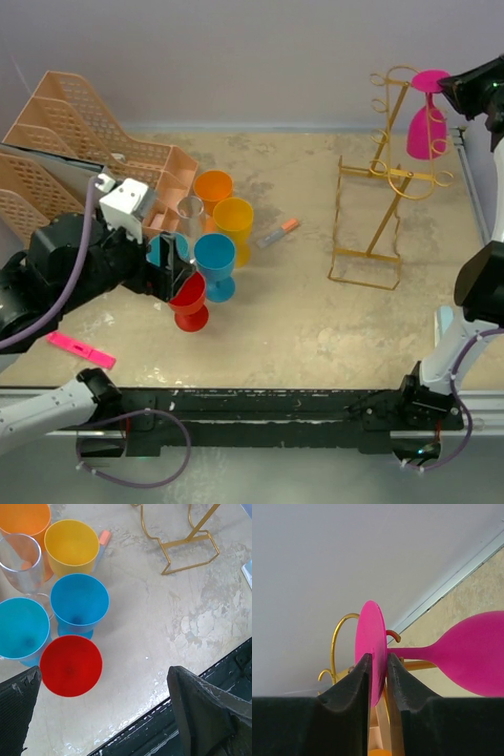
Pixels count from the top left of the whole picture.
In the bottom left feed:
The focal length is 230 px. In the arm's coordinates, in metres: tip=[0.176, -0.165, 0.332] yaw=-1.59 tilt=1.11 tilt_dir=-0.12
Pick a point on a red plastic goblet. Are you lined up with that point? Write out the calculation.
Red plastic goblet: pixel (70, 665)
Going straight down, the gripper lands at: (87, 683)
Error right in the image ~ -0.025 m
Error up in the image ~ 0.034 m
Image right, in the arm's axes = (cos(yaw), sin(yaw)) = (cos(-1.59), sin(-1.59)) = (-0.019, -1.000)
Image up, in the arm's axes = (-sin(yaw), cos(yaw)) = (1.000, -0.019)
Move = error right * image right + error up * image up = -0.025 * (-0.019, -1.000) + 0.034 * (1.000, -0.019) = (0.034, 0.024) m
New position = tip + move = (0.176, -0.165) + (0.034, 0.024) = (0.210, -0.141) m
Length of the move = sqrt(0.034**2 + 0.024**2) = 0.042 m
Lined up (within 0.02 m)? 0.042 >= 0.02, so no
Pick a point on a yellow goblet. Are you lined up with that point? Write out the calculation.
Yellow goblet: pixel (71, 547)
Going straight down, the gripper lands at: (87, 683)
Error right in the image ~ -0.037 m
Error up in the image ~ 0.237 m
Image right, in the arm's axes = (cos(yaw), sin(yaw)) = (cos(-1.59), sin(-1.59)) = (-0.019, -1.000)
Image up, in the arm's axes = (-sin(yaw), cos(yaw)) = (1.000, -0.019)
Move = error right * image right + error up * image up = -0.037 * (-0.019, -1.000) + 0.237 * (1.000, -0.019) = (0.238, 0.032) m
New position = tip + move = (0.176, -0.165) + (0.238, 0.032) = (0.414, -0.133) m
Length of the move = sqrt(0.238**2 + 0.032**2) = 0.240 m
Lined up (within 0.02 m)? 0.240 >= 0.02, so no
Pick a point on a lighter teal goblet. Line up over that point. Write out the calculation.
Lighter teal goblet: pixel (16, 629)
Going straight down, the gripper lands at: (87, 683)
Error right in the image ~ -0.114 m
Error up in the image ~ 0.085 m
Image right, in the arm's axes = (cos(yaw), sin(yaw)) = (cos(-1.59), sin(-1.59)) = (-0.019, -1.000)
Image up, in the arm's axes = (-sin(yaw), cos(yaw)) = (1.000, -0.019)
Move = error right * image right + error up * image up = -0.114 * (-0.019, -1.000) + 0.085 * (1.000, -0.019) = (0.087, 0.112) m
New position = tip + move = (0.176, -0.165) + (0.087, 0.112) = (0.263, -0.053) m
Length of the move = sqrt(0.087**2 + 0.112**2) = 0.142 m
Already lined up (within 0.02 m)? 0.142 >= 0.02, so no
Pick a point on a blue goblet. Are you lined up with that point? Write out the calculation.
Blue goblet: pixel (79, 604)
Going straight down, the gripper lands at: (87, 683)
Error right in the image ~ -0.016 m
Error up in the image ~ 0.139 m
Image right, in the arm's axes = (cos(yaw), sin(yaw)) = (cos(-1.59), sin(-1.59)) = (-0.019, -1.000)
Image up, in the arm's axes = (-sin(yaw), cos(yaw)) = (1.000, -0.019)
Move = error right * image right + error up * image up = -0.016 * (-0.019, -1.000) + 0.139 * (1.000, -0.019) = (0.139, 0.013) m
New position = tip + move = (0.176, -0.165) + (0.139, 0.013) = (0.315, -0.152) m
Length of the move = sqrt(0.139**2 + 0.013**2) = 0.140 m
Lined up (within 0.02 m)? 0.140 >= 0.02, so no
